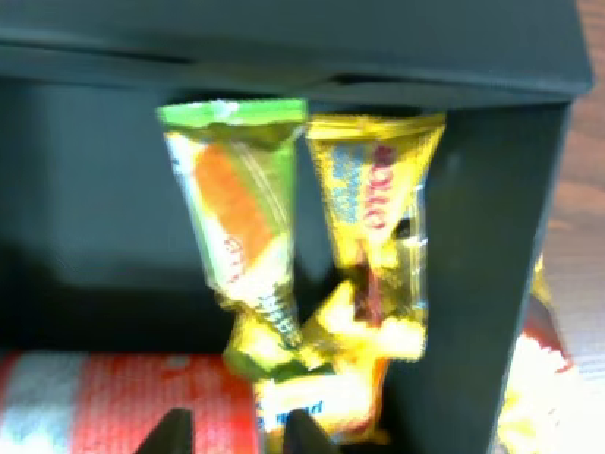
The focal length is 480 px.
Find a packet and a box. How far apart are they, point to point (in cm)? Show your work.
Packet: at (229, 136), depth ≈ 18.4 cm
Box: at (50, 246), depth ≈ 20.5 cm
Offset across the image ≈ 8.8 cm
Depth offset = 20.5 - 18.4 = 2.1 cm
Distance = √(offset across the image² + depth offset²) = √(8.8² + 2.1²) = 9.0 cm
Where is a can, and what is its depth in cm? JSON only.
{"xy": [60, 410], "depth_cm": 16.4}
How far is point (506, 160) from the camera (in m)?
0.169
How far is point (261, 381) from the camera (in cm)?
18.7
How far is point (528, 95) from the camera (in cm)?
14.6
